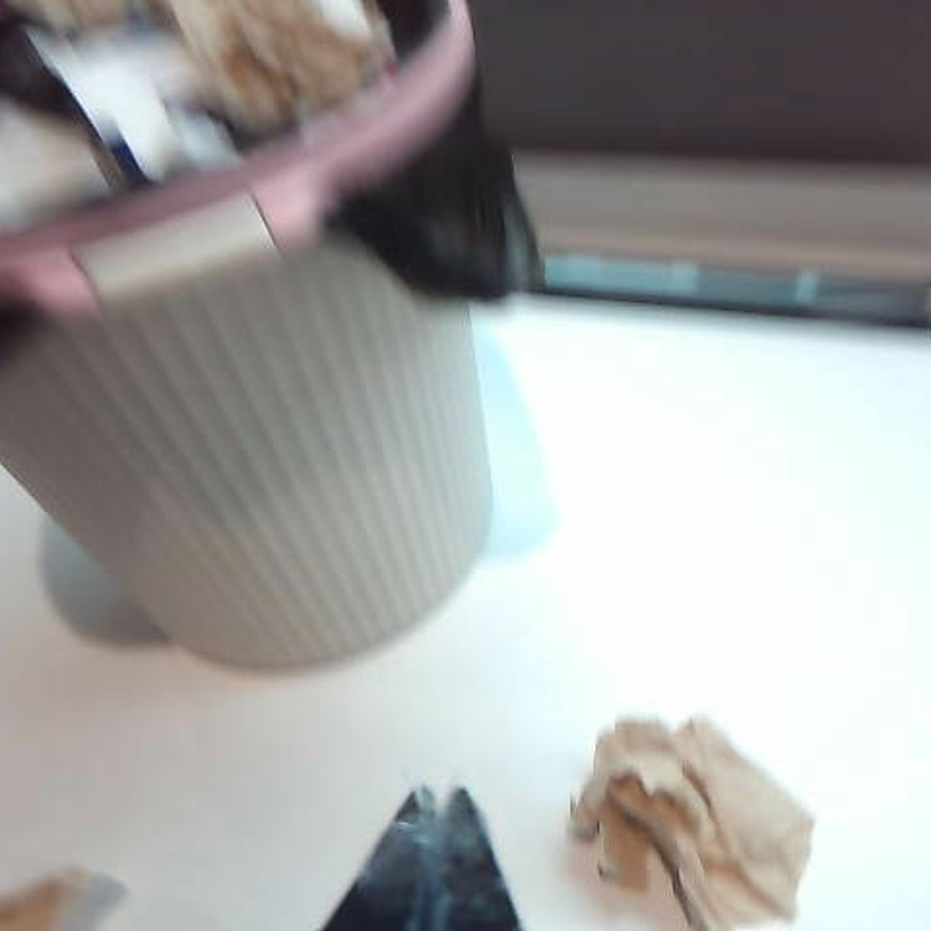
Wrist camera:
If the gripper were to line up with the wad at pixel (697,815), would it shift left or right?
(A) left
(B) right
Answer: B
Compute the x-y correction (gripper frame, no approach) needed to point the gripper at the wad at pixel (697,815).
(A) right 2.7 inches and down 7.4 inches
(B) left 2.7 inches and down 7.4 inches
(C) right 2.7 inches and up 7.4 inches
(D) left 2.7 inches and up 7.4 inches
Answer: A
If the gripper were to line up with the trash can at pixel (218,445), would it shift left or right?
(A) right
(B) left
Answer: B
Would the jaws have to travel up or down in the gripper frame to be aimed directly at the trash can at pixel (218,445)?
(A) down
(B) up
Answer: A
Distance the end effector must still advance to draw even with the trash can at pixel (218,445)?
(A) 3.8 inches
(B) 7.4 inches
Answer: B
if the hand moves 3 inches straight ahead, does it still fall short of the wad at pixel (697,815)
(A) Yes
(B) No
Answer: A
